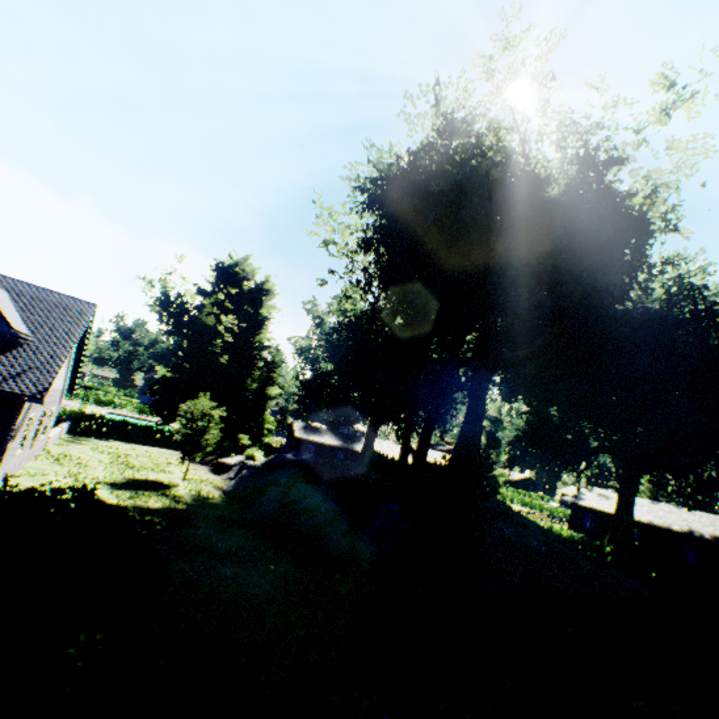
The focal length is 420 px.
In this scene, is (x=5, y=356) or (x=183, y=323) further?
(x=183, y=323)

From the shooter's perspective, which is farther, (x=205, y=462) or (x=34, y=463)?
(x=205, y=462)

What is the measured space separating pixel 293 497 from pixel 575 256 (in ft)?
61.2

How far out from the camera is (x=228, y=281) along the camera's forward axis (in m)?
52.7

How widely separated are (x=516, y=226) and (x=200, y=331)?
37.4 metres

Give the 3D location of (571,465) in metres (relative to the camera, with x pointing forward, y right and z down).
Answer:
(39.36, 20.42, 10.18)

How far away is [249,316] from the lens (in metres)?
54.5

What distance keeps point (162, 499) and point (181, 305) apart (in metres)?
28.6

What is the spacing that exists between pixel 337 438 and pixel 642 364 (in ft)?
162

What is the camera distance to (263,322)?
54465mm

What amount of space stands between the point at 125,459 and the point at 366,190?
24220 millimetres

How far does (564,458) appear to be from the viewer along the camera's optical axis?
40098 mm

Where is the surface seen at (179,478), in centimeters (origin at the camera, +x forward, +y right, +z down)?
(2533, -1068, 706)

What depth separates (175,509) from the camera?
18.4 m

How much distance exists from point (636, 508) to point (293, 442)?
1900 inches

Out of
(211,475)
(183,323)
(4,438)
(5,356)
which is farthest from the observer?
(183,323)

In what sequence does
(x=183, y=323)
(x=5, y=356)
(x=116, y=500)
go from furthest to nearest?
1. (x=183, y=323)
2. (x=116, y=500)
3. (x=5, y=356)

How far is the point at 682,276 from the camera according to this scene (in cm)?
2858

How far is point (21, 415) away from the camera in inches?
602

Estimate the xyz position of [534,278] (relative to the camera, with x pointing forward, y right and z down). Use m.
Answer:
(25.44, 10.78, -4.96)

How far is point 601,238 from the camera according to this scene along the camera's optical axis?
58.0ft

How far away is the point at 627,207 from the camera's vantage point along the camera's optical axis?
25102 millimetres

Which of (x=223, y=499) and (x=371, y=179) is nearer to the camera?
(x=223, y=499)
